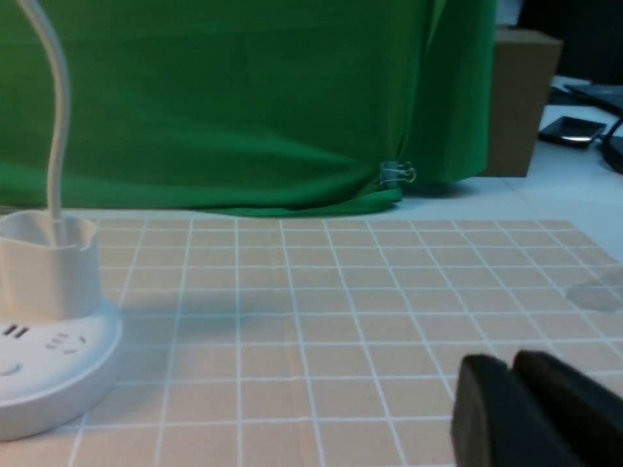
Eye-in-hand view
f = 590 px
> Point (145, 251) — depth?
555 mm or so.
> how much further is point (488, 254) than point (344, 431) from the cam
Close to 238 mm.
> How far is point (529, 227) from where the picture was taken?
The camera is 681 mm from point (529, 227).
